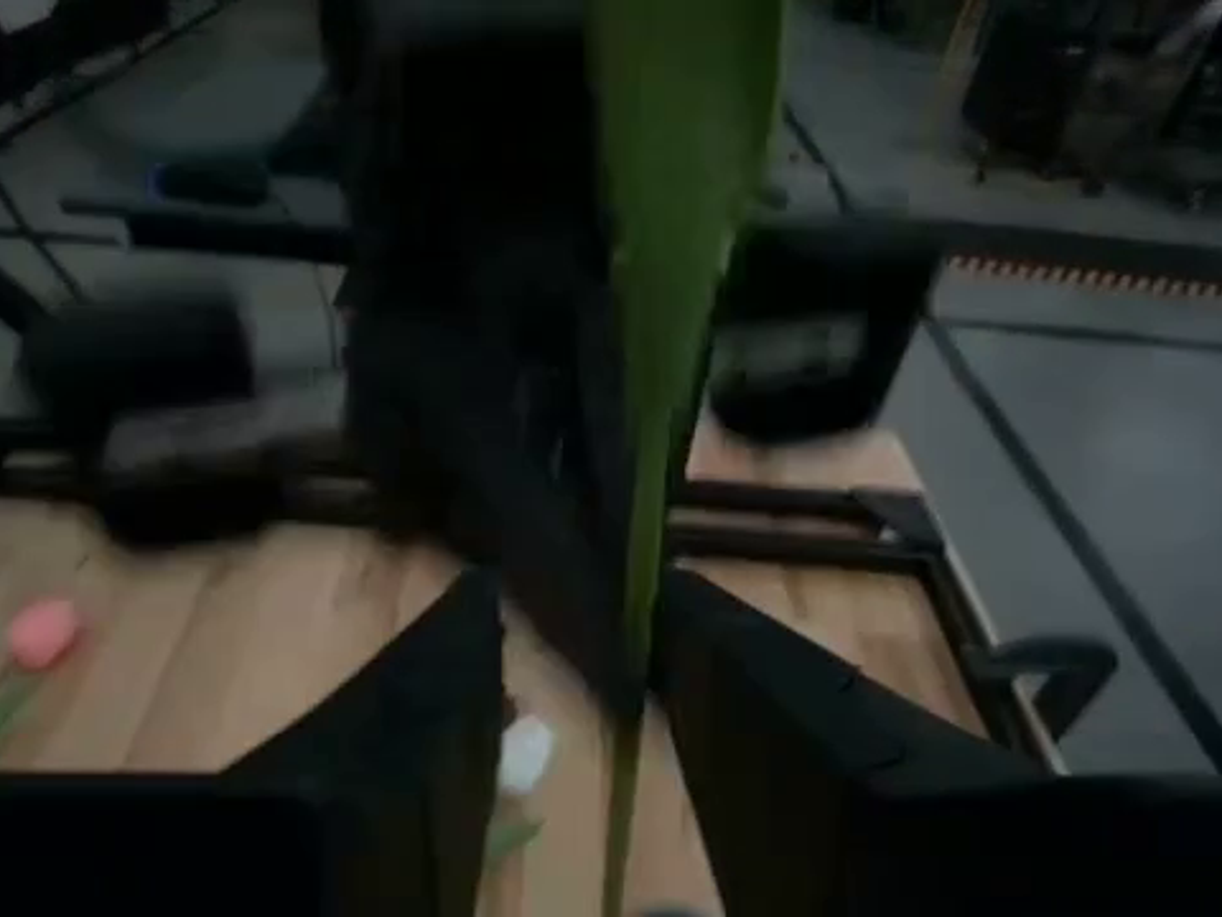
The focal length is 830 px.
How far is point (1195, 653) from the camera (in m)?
1.74
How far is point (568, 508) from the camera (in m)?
0.14
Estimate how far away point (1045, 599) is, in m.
1.82
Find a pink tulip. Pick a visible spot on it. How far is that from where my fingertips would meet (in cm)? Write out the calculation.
Where the fingertips would meet: pixel (589, 605), depth ≈ 10.9 cm
Pink tulip: pixel (47, 625), depth ≈ 51.2 cm
Ahead = object depth - fingertip depth = 51.2 - 10.9 = 40.3 cm
Right of the fingertips ≈ -29.8 cm
Down from the fingertips ≈ 8.2 cm
Total distance = √(ahead² + right² + down²) = √(40.3² + (-29.8)² + 8.2²) = 50.8 cm
